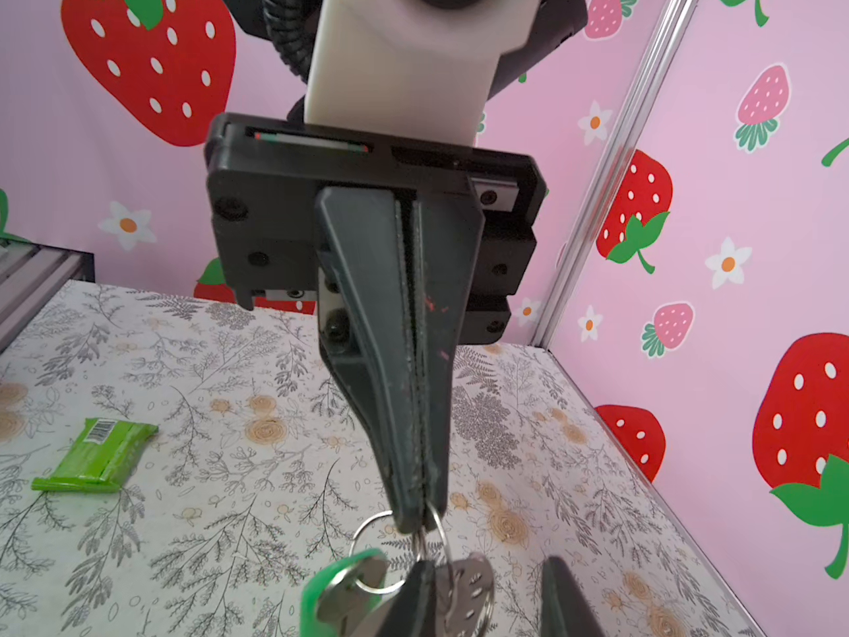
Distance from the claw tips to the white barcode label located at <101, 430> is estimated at 0.434 m.
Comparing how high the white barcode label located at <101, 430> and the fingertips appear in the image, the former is higher.
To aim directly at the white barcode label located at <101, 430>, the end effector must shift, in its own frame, down.
